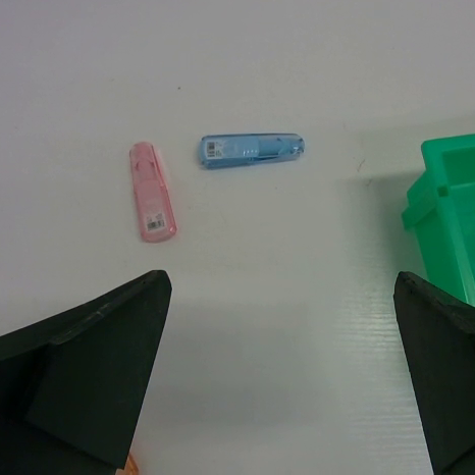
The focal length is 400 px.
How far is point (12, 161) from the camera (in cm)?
33.1
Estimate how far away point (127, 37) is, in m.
0.359
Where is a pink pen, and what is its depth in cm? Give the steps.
Pixel: (157, 225)
Opposite edges: (135, 195), (166, 187)
Size in pixels = sqrt((166 - 135)^2 + (195 - 187)^2) = 32 px
Physical size: about 2.5 cm
Depth = focal length * physical size / size in pixels = 400 * 2.5 / 32 = 31.2 cm
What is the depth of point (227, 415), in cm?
28.3
